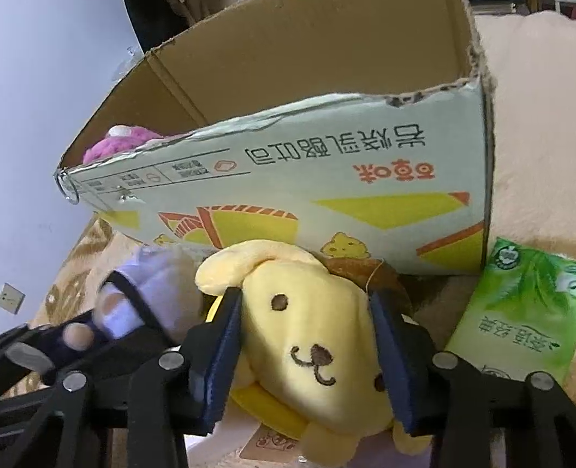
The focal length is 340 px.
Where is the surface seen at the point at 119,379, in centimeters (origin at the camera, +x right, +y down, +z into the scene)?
(-4.6, 4.0, 7.7)

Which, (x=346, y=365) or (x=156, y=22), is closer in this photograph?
(x=346, y=365)

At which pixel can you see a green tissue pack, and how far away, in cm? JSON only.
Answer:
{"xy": [528, 313], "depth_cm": 10.4}

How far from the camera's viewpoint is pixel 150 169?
0.448ft

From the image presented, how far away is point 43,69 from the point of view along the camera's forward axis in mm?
804

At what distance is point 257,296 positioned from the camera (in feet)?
0.384

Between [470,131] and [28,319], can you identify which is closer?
[470,131]

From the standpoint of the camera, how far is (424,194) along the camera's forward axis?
103 millimetres

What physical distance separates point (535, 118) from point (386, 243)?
0.155 metres

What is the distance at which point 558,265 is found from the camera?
0.105 m

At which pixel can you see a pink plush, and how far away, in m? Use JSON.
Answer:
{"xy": [120, 141], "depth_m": 0.196}

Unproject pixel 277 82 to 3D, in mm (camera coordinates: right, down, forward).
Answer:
(-10, -119, 248)

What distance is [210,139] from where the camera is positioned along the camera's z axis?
10.8cm

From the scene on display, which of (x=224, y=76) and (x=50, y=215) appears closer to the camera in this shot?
(x=224, y=76)

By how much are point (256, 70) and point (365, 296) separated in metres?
0.199

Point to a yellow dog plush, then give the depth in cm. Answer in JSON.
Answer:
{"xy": [309, 340], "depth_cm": 10.8}

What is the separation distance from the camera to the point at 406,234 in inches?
4.99

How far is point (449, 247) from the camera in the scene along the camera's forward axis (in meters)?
0.127

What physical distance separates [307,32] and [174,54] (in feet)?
0.389
